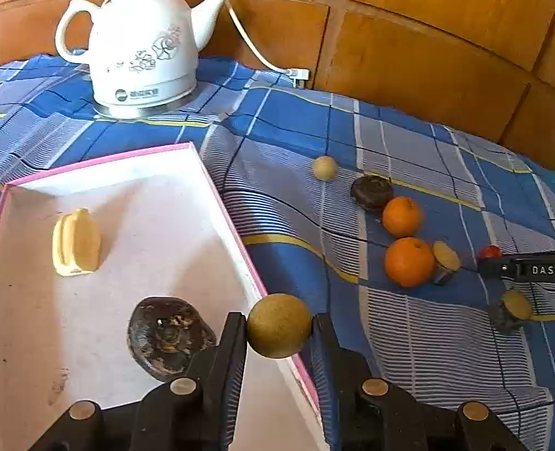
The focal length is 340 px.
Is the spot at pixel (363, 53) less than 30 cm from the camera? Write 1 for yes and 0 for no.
0
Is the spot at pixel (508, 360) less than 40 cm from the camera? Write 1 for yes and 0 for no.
1
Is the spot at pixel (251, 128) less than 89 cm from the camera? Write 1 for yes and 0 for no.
1
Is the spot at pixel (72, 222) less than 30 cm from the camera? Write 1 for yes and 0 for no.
1
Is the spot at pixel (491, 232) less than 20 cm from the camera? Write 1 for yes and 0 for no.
0
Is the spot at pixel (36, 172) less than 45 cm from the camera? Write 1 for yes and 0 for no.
1
